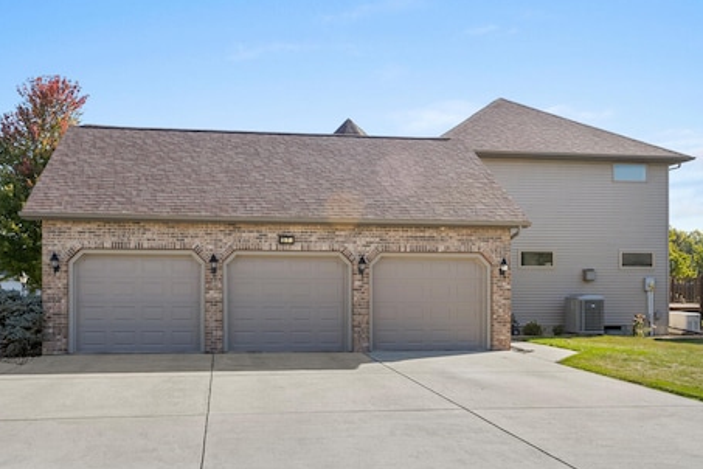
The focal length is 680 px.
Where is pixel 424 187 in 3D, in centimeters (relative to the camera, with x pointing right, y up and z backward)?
(173, 113, -1636)

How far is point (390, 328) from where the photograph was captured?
49.9 feet

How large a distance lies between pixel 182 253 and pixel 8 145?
12.2m

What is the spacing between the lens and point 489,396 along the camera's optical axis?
9784 millimetres

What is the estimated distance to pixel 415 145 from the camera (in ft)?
61.7

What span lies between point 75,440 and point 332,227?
8550 millimetres

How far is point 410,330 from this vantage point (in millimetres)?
15307

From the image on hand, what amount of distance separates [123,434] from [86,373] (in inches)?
183

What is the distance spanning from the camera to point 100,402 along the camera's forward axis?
8.90 meters

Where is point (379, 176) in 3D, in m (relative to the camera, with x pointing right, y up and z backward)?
(0.67, 1.42, -16.71)

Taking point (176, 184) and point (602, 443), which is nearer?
point (602, 443)

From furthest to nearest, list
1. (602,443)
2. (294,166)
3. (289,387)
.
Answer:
1. (294,166)
2. (289,387)
3. (602,443)

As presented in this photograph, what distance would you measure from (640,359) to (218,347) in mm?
8683

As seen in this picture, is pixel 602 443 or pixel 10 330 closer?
pixel 602 443

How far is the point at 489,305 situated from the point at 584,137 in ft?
31.1

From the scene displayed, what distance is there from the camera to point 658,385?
10820 millimetres

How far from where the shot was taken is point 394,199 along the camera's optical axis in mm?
15581

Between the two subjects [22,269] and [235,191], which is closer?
[235,191]

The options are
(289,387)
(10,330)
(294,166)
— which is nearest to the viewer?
(289,387)

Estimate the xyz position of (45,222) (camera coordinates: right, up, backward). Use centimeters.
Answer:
(-632, 24, -1371)

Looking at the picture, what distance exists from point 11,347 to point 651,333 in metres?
17.8

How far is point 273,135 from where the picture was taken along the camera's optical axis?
18.3m

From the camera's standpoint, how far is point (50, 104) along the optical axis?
23577mm
